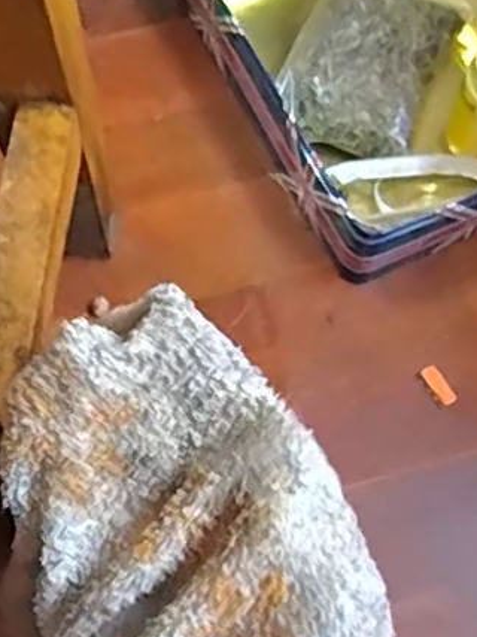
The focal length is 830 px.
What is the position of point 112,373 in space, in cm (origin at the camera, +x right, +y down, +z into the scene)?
(-3.6, 1.6, 23.8)

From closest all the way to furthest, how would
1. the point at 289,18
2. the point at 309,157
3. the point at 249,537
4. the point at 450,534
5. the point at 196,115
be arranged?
the point at 249,537 < the point at 450,534 < the point at 309,157 < the point at 196,115 < the point at 289,18

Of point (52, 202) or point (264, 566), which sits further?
point (52, 202)

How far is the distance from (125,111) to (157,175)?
5.2cm

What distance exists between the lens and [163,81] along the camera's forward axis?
595 millimetres

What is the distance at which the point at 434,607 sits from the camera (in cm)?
46.3

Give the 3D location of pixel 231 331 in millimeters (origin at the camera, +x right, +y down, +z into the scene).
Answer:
(-4, 9, 532)

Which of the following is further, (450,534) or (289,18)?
(289,18)

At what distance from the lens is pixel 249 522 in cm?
22.4

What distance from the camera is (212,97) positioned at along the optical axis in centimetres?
59.7

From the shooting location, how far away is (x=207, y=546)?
0.778ft

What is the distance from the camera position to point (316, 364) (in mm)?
529

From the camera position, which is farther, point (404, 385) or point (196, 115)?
point (196, 115)

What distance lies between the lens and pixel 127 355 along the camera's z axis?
0.238 meters

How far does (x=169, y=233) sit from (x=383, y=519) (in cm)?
23.1

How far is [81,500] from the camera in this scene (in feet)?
0.804

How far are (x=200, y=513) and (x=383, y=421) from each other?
0.300 m

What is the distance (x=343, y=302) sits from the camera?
54.6cm

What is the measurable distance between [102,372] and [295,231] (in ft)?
1.129

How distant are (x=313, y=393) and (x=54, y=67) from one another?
0.816 feet

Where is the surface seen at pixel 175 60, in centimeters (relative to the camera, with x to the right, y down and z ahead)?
(-4.4, -17.8, 60.4)

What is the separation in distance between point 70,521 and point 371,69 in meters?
0.418

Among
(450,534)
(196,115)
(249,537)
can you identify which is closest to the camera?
(249,537)
